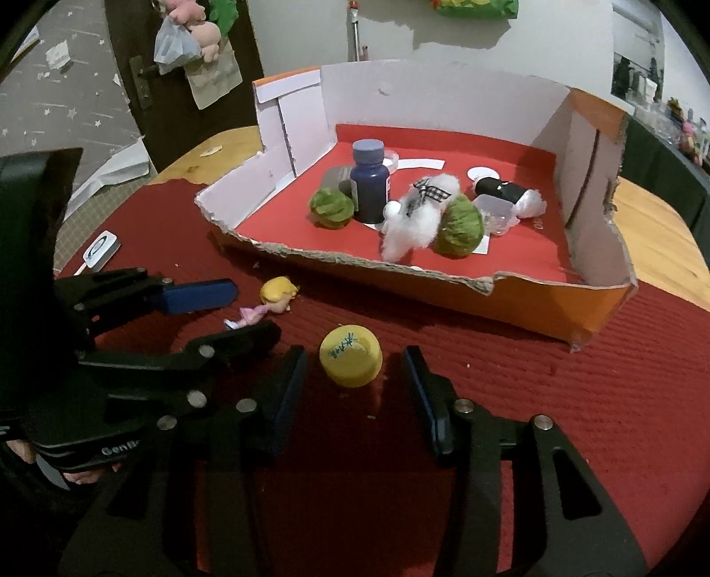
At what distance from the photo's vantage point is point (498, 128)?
0.216 metres

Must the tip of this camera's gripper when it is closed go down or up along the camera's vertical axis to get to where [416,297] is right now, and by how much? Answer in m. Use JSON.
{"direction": "up", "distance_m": 0.029}

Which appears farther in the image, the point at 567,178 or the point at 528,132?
the point at 528,132

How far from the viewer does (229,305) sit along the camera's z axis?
17.1 cm

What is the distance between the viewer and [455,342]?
133 millimetres

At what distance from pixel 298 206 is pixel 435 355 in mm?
166

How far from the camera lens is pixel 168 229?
25.9 centimetres

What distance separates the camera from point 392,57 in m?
0.903

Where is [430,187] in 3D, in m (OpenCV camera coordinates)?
(0.042, -0.052, 0.139)

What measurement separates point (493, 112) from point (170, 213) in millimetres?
389

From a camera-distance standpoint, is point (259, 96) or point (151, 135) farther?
point (151, 135)

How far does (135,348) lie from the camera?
0.516 ft

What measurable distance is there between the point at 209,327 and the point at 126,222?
12.97 inches

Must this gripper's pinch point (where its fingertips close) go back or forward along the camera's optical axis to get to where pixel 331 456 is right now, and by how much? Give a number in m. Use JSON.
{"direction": "back", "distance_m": 0.024}

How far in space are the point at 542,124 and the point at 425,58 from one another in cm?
105.7

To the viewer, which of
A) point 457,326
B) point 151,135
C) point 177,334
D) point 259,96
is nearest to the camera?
point 457,326

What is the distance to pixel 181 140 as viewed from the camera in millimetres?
918

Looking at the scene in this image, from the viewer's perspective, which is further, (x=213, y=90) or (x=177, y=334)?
(x=213, y=90)

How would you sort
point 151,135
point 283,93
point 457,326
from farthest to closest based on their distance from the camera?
point 151,135 → point 283,93 → point 457,326

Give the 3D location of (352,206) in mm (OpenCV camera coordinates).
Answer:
(0, -54, 189)

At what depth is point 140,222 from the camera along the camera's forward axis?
0.297 m

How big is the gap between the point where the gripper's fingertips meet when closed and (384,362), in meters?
0.015

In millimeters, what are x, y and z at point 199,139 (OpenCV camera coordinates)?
(-723, -676, 1008)

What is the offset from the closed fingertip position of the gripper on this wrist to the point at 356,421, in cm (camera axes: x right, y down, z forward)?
(0.0, 2.7, -1.5)

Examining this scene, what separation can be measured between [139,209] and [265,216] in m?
0.298

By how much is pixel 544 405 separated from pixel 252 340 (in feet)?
0.495

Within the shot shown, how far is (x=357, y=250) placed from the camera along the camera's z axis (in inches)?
7.01
